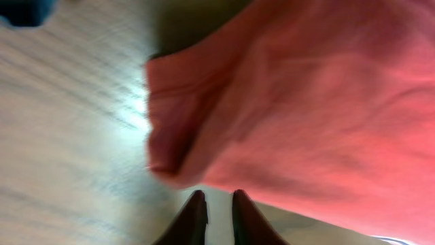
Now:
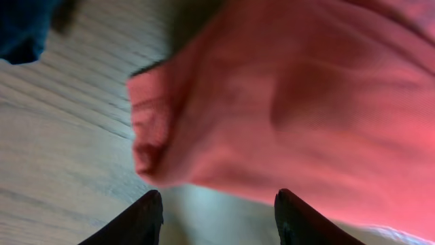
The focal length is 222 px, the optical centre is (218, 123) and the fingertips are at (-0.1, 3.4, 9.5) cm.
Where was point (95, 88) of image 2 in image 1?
[106, 67]
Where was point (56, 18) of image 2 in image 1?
out of view
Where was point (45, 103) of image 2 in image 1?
[41, 81]
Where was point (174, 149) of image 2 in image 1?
[198, 146]
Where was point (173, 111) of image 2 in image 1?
[198, 102]
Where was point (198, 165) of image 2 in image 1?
[216, 163]
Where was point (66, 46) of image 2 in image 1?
[76, 13]
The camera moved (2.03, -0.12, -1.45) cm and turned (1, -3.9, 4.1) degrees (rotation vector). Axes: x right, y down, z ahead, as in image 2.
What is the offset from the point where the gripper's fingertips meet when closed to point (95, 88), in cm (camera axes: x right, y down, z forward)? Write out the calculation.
Match in image 1: (106, 67)
Lens distortion: small
Without the rotation = (106, 67) rotated by (-1, 3.9, -4.1) degrees = (121, 80)
Disparity in x = 121 - 95 = 26 px
Pixels from centre = 121 - 218 = -97 px
Depth = (focal length * move right - pixels from centre * move ahead) / disparity = (222 * 2.03 - (-97) * (-1.45)) / 26 = (450.66 - 140.65) / 26 = 310.01 / 26 = 11.9 cm
Right of the camera = (x - centre x) * depth / focal length = (95 - 218) * 11.9 / 222 = -6.6 cm
Down from the camera = (y - centre y) * depth / focal length = (88 - 123) * 11.9 / 222 = -1.9 cm
Offset = (right, down, depth) - fingertips = (-6.6, -1.9, 11.9) - (-0.1, 3.4, 9.5) = (-6.5, -5.3, 2.4) cm
Is that point where the fingertips would close? no
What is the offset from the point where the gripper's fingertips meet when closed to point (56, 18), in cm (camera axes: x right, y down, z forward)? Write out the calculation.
Match in image 1: out of view, so can't triangulate
Depth ~ 10.3 cm
Right of the camera ~ -7.6 cm
Down from the camera ~ -5.0 cm
Offset = (right, down, depth) - fingertips = (-7.6, -5.0, 10.3) - (-0.1, 3.4, 9.5) = (-7.5, -8.4, 0.8) cm
Is that point where the fingertips would close? no
